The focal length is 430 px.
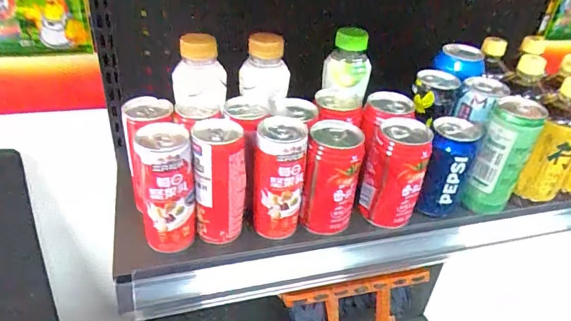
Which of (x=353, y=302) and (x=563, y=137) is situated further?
(x=353, y=302)

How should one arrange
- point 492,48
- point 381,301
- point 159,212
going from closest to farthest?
point 159,212 < point 492,48 < point 381,301

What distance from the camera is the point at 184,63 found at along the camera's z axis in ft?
1.574

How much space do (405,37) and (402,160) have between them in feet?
0.849

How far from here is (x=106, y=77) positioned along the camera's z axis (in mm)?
548

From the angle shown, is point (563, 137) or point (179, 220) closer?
point (179, 220)

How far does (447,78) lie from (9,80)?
1.938 feet

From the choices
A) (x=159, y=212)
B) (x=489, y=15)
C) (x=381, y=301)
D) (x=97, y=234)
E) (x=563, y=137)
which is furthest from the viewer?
(x=381, y=301)

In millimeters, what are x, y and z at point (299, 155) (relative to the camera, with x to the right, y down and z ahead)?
(14, -5, 434)

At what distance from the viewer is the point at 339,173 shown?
0.456m

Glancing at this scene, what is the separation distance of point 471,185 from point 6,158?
0.638 metres

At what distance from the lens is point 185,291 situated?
0.458m

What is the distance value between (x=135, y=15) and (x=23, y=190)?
339mm

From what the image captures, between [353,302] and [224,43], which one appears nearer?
[224,43]

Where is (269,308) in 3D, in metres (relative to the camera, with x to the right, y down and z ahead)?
(-0.034, 0.304, 0.878)

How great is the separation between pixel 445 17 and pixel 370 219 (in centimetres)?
35.4

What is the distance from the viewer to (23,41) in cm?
55.3

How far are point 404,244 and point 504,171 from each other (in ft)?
0.487

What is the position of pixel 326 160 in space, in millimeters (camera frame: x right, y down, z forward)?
(43, 0, 451)

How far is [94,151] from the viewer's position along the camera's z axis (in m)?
0.684

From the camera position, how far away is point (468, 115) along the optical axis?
532 mm

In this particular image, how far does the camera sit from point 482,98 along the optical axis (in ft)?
1.706

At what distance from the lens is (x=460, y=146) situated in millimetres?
486
